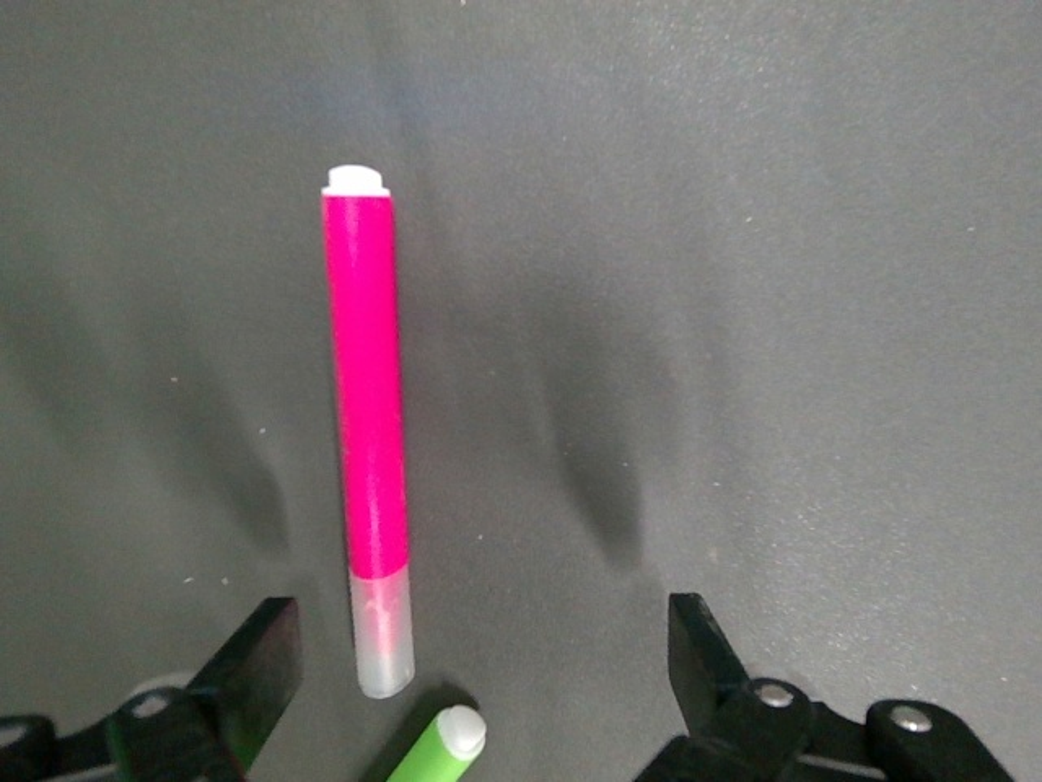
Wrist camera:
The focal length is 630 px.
Measure the width of the pink marker @ column 355, row 199 from the image. (Unit: m) -> About 0.014m.
Find the depth of the pink marker @ column 355, row 199. (Unit: m) -> About 0.131m.
What is the longest measurement of the pink marker @ column 355, row 199, in m? -> About 0.134m.
